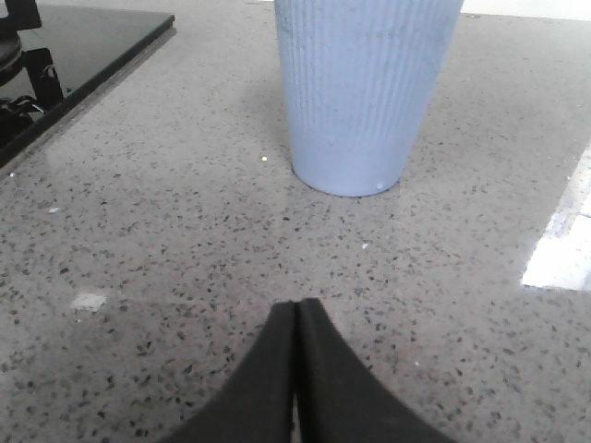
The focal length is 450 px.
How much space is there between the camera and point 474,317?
0.164 m

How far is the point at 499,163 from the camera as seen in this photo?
0.819 feet

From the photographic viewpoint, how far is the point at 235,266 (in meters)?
0.180

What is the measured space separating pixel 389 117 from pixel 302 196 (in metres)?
0.058

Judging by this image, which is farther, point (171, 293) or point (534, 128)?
point (534, 128)

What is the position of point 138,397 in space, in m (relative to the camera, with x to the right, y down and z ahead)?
(-0.048, 0.055, 0.136)

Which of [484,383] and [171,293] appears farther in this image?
[171,293]

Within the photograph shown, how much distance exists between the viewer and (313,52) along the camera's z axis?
0.172 m

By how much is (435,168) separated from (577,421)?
139 millimetres

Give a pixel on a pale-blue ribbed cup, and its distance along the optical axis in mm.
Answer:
[360,92], 176 mm

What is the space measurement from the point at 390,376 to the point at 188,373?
64mm

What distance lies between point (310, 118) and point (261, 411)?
0.486ft

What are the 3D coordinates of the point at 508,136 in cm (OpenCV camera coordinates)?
(12.7, -4.6, 27.6)

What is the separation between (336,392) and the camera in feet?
0.222

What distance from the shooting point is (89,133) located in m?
0.258

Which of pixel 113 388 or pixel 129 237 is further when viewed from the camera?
pixel 129 237

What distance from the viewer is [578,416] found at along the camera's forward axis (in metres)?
0.136

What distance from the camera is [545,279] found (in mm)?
181
